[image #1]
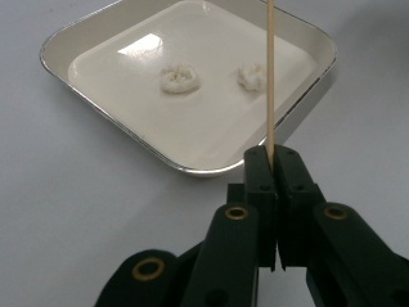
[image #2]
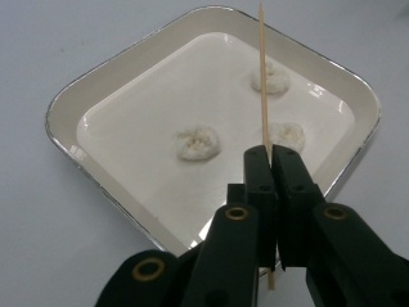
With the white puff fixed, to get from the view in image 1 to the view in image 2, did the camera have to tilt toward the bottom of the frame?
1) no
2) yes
1)
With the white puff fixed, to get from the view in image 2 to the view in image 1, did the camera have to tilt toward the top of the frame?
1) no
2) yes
1)
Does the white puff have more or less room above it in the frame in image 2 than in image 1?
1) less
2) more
2)
